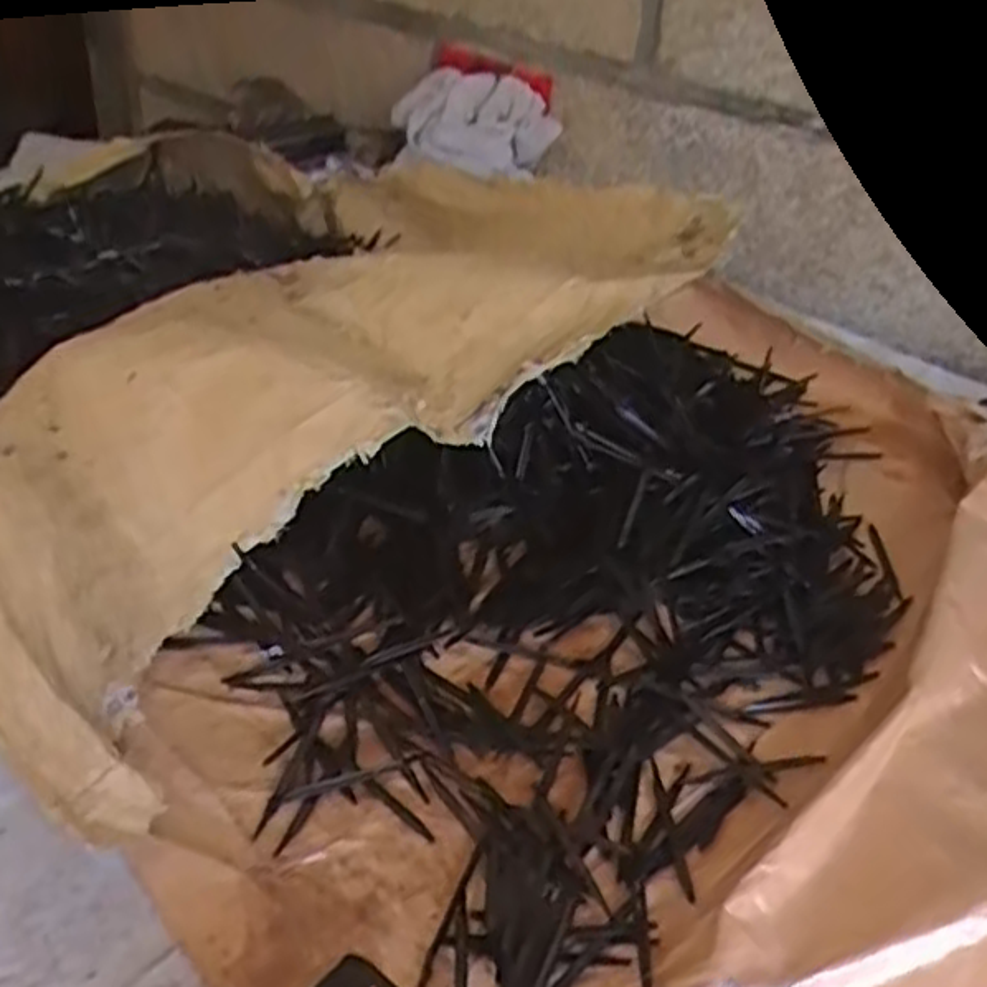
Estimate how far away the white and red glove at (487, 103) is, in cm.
119.6
